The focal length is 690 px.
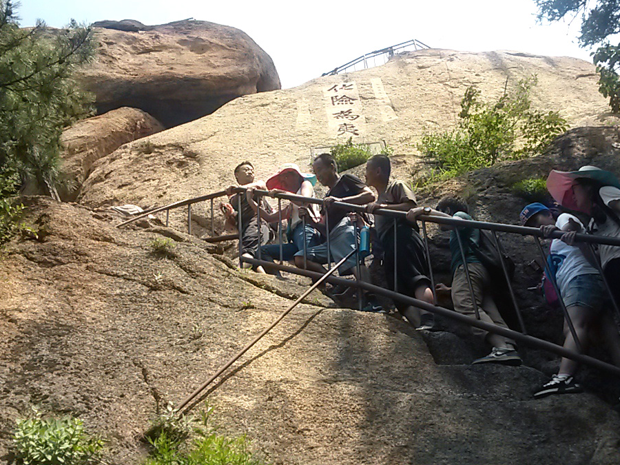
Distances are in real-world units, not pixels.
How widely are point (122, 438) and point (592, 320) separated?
130 inches

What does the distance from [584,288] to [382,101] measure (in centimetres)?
1102

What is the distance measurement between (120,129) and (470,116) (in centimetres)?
757

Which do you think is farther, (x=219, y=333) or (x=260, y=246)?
(x=260, y=246)

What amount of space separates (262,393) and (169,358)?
0.81 m

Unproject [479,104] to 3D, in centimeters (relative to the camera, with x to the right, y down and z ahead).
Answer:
(320, -243, 1301)

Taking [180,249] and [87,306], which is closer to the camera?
[87,306]

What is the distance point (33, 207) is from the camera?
689cm

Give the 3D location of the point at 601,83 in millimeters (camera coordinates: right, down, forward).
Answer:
(4753, -2436, 11106)

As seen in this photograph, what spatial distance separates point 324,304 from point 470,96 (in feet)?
26.4

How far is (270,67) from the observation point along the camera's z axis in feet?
62.8

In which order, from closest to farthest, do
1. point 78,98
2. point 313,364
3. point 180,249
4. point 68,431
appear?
point 68,431 < point 313,364 < point 180,249 < point 78,98

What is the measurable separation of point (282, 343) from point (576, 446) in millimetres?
2308

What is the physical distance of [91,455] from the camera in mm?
4189

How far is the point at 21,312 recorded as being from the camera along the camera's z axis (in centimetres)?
548

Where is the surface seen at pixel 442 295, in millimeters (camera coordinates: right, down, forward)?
(1213, 579, 6295)

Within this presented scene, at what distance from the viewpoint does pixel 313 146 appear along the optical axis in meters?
13.7

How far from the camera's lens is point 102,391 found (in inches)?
188

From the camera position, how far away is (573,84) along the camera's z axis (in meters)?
15.3

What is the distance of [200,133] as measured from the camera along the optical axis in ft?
47.3

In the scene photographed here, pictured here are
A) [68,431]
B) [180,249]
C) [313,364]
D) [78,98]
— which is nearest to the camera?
[68,431]

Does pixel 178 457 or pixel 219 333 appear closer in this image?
pixel 178 457

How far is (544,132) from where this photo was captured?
1153cm
